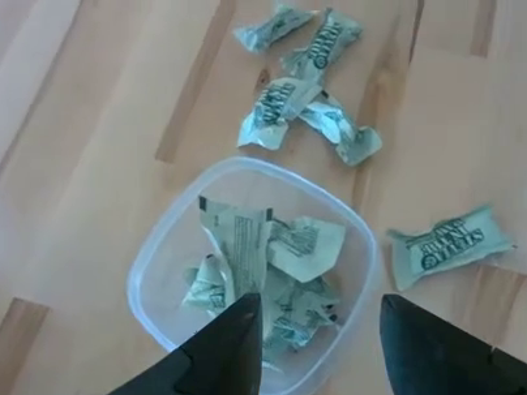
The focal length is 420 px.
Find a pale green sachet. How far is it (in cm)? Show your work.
Position in the image: (465, 239)
Endpoints: (393, 261), (495, 223)
Size in the image = sqrt((495 - 393)**2 + (261 - 223)**2) = 109 px
Physical size ~ 5.4 cm
Depth = focal length * physical size / size in the image = 420 * 5.4 / 109 = 20.8 cm
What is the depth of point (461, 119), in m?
0.237
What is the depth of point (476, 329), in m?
0.199
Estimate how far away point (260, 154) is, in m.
0.240
